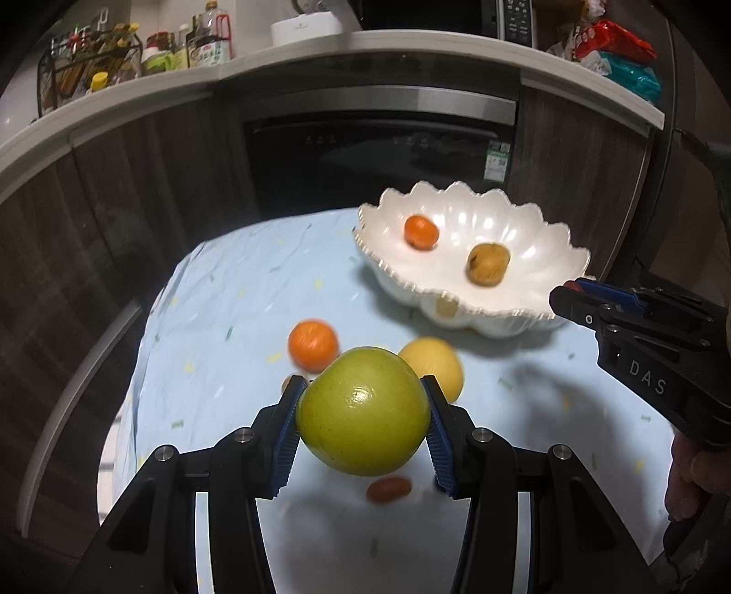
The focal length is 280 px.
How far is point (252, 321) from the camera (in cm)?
28.2
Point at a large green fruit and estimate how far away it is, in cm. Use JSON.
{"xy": [364, 415], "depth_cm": 7.8}
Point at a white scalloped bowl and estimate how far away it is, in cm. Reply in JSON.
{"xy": [430, 281], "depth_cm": 31.3}
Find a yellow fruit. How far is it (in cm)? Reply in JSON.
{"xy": [427, 355], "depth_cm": 19.1}
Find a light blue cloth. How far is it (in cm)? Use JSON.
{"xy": [214, 362], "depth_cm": 24.4}
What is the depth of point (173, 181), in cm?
42.6
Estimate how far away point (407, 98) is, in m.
0.40
